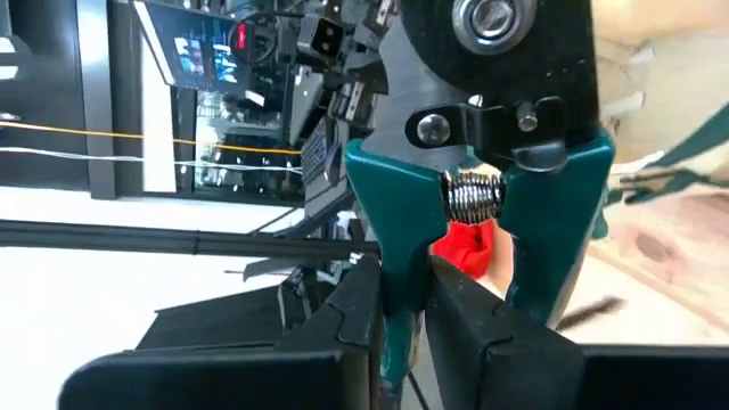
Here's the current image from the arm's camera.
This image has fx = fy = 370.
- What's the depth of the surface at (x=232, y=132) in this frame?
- The depth is 3.71m.
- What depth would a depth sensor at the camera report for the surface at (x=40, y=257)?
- The camera is 2.96m from the surface at (x=40, y=257).
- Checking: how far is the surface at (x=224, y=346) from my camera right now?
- I'd say 2.53m.
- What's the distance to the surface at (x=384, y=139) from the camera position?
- About 0.09m.
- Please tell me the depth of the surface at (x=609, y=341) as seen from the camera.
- 0.32m.
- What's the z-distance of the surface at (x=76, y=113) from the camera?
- The surface at (x=76, y=113) sits about 3.18m away.
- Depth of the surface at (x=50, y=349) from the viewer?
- It's about 2.48m away.
